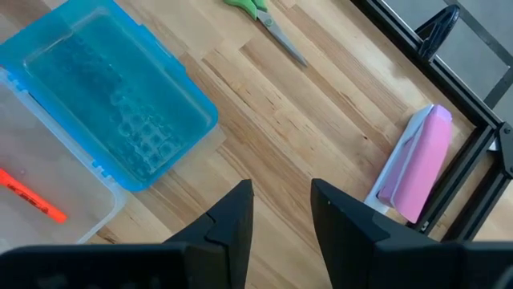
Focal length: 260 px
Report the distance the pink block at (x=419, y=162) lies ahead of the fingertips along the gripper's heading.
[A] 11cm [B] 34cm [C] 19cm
[C]
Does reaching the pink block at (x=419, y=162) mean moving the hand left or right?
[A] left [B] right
[B]
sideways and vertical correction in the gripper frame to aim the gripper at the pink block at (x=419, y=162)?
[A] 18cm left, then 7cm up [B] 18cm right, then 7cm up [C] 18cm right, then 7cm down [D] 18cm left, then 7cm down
[C]
